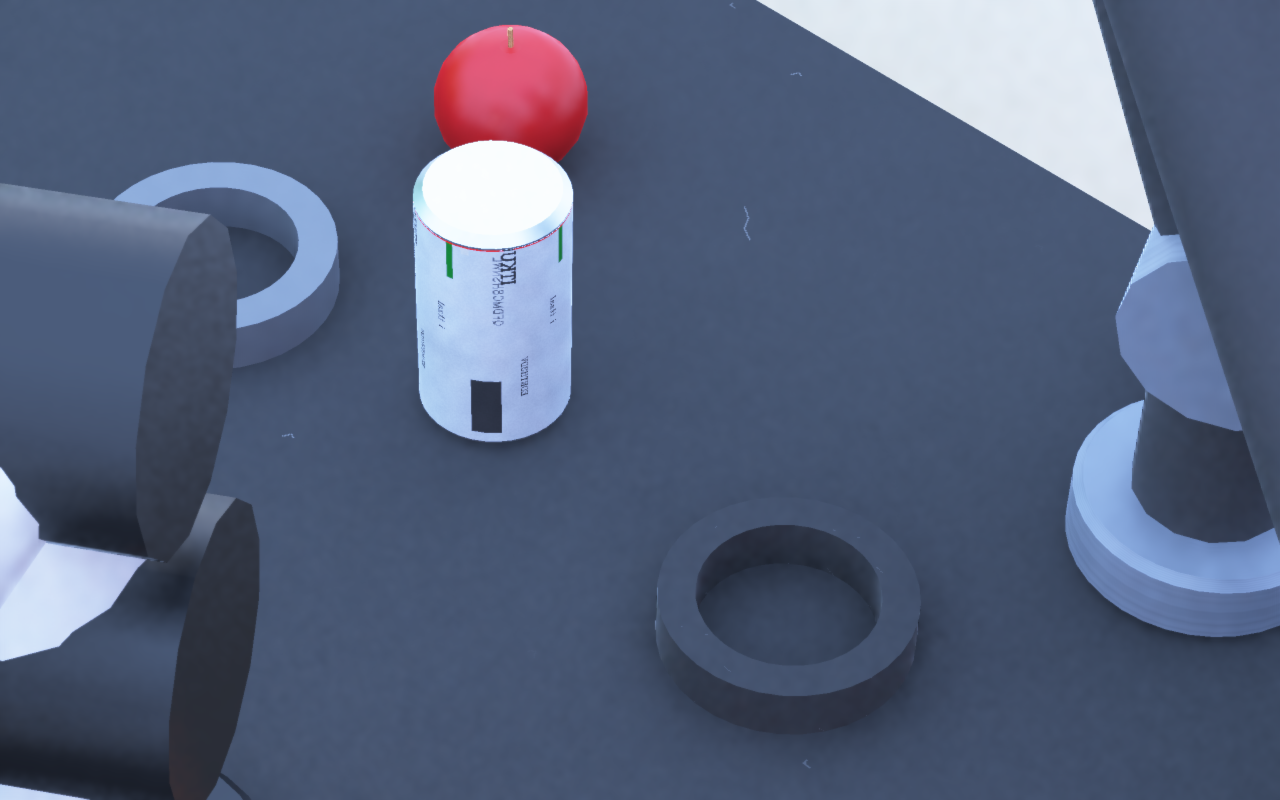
I'd like to know the distance between the spot at (1275, 95) and the spot at (506, 296). Use feet. Number only. Answer: 1.2
I'd like to know the distance between the spot at (152, 385) and the can at (493, 290). Use feet. Number only. Answer: 1.3
I'd like to know the distance between the spot at (131, 752) and the spot at (326, 341). Use feet. Number only. Answer: 1.4
I'd like to know the distance between the spot at (1263, 777) and the spot at (806, 134). Use feet. Number only. Answer: 1.4
